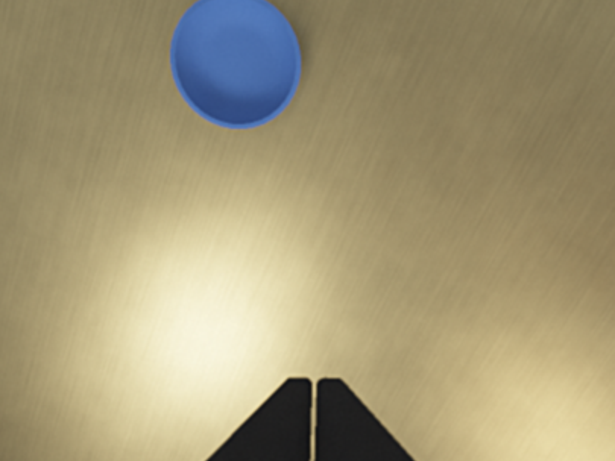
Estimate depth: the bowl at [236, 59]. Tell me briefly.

Maybe 0.336 metres.

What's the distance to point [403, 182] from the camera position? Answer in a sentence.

That's 0.359 metres.

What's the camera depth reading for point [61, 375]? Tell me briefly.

Somewhere near 0.421 metres.

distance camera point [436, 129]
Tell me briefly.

0.347 metres from the camera.

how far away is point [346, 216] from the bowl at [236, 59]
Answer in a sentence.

It's about 0.128 metres.

